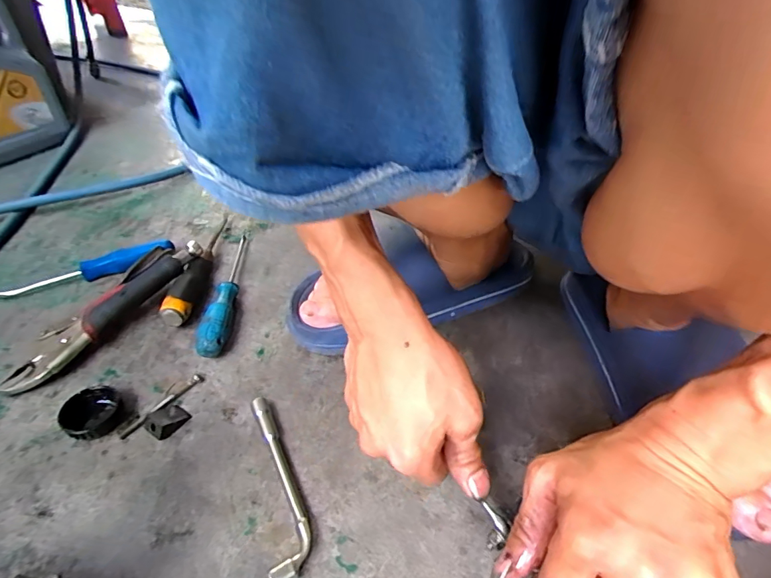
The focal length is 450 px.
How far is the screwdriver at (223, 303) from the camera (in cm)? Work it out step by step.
Opposite edges: (245, 234), (196, 353)
True span parallel to the image plane ≈ 14.3 cm
Span in pixels = √((245 - 196)² + (353 - 234)²) = 129 px
Distance = focal length × true span / span in pixels = 450 × 14.3 / 129 = 49.9 cm
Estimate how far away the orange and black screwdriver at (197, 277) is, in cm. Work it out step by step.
Opposite edges: (228, 217), (163, 320)
True span parallel to the image plane ≈ 14.2 cm
Span in pixels = √((228 - 163)² + (320 - 217)²) = 122 px
Distance = focal length × true span / span in pixels = 450 × 14.2 / 122 = 52.4 cm
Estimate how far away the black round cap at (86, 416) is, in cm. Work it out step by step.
Opposite edges: (58, 412), (121, 412)
True span parallel to the image plane ≈ 5.3 cm
Span in pixels = 121 - 58 = 63 px
Distance = focal length × true span / span in pixels = 450 × 5.3 / 63 = 37.9 cm
